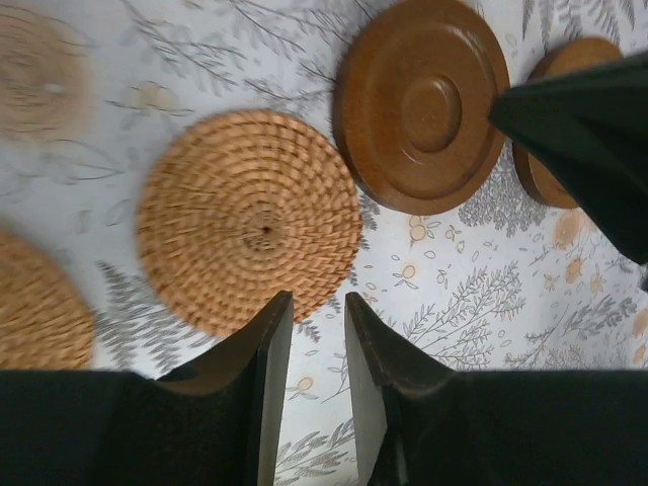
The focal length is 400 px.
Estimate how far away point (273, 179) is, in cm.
18.0
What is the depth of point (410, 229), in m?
0.228
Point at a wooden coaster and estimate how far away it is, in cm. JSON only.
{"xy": [423, 73], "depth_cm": 19.8}
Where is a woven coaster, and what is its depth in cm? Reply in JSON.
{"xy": [248, 217], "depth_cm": 17.9}
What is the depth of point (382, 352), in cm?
8.6
